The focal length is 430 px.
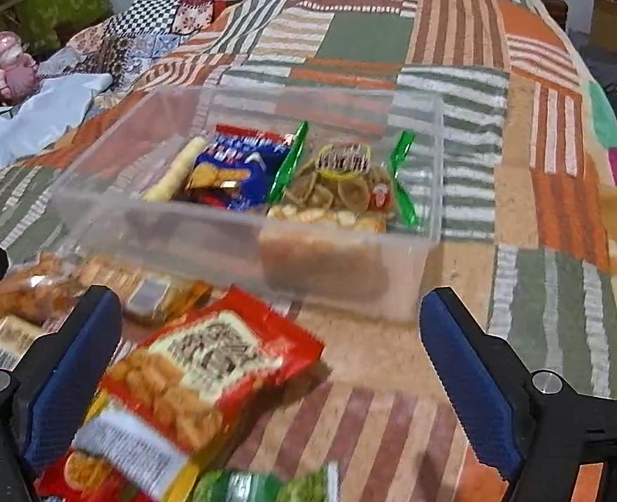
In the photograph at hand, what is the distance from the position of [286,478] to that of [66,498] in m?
0.109

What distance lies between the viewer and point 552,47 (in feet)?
1.469

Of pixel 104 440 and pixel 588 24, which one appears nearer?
pixel 104 440

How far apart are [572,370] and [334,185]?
7.99 inches

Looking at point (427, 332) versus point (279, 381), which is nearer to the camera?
point (427, 332)

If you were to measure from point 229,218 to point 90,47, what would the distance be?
1102mm

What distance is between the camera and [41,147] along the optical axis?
645 mm

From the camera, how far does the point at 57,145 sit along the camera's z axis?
49.8cm

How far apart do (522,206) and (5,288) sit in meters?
0.400

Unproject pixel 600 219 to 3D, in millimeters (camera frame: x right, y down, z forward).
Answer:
(241, -15, 298)

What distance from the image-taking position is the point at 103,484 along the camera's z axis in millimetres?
174

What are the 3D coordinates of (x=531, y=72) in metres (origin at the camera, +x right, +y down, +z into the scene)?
(0.257, -0.189, 0.412)

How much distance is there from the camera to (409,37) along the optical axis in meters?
0.475

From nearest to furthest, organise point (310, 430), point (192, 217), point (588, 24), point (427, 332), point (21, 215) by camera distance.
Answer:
point (427, 332) → point (310, 430) → point (192, 217) → point (21, 215) → point (588, 24)

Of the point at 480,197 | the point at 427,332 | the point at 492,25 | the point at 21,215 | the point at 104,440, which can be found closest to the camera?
the point at 427,332

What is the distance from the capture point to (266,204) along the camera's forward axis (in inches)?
12.27

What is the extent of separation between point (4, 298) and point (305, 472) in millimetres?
245

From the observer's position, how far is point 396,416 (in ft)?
0.709

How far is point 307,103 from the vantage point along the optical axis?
0.343 m

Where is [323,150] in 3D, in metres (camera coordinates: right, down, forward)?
(0.011, -0.070, 0.299)

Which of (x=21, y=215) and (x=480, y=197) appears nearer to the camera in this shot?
(x=480, y=197)

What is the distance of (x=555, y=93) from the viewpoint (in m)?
0.408

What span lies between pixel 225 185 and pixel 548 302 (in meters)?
0.236
